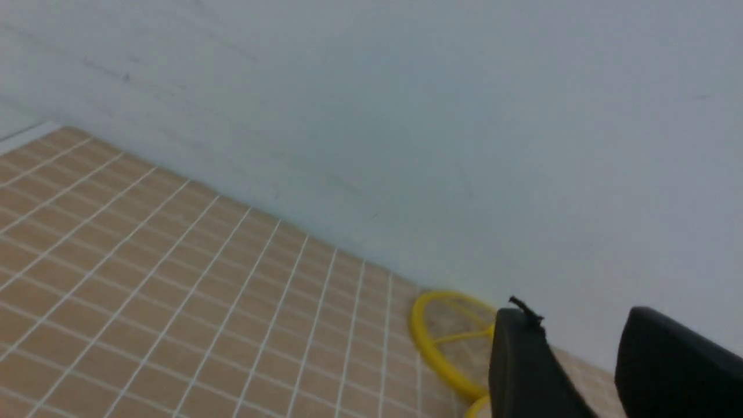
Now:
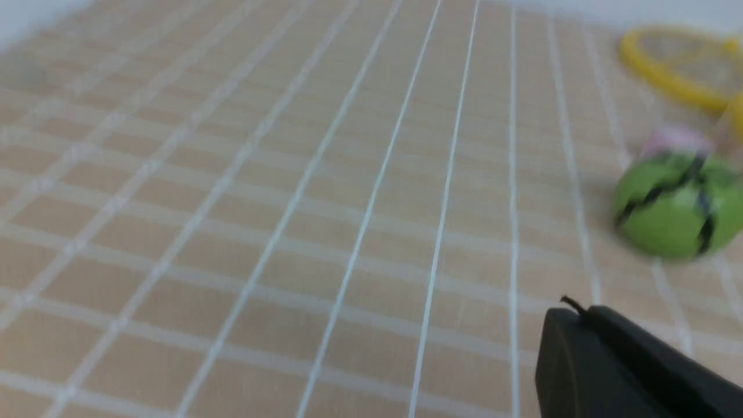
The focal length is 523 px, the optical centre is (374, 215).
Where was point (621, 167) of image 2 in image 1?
out of view
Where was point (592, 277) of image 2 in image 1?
out of view
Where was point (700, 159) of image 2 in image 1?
out of view
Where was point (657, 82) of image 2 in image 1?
[428, 356]
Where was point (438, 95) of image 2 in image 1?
[235, 360]
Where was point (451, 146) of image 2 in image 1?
out of view
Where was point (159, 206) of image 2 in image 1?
out of view
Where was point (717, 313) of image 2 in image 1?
out of view
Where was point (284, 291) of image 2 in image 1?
out of view
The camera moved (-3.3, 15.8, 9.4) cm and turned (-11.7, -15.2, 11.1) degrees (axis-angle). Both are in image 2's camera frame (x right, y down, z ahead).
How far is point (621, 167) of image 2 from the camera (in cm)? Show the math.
In image 1: out of view, so can't triangulate
Depth by eye ≈ 43.7 cm
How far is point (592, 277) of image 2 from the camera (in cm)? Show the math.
In image 1: out of view, so can't triangulate
Depth by eye ≈ 32.7 cm
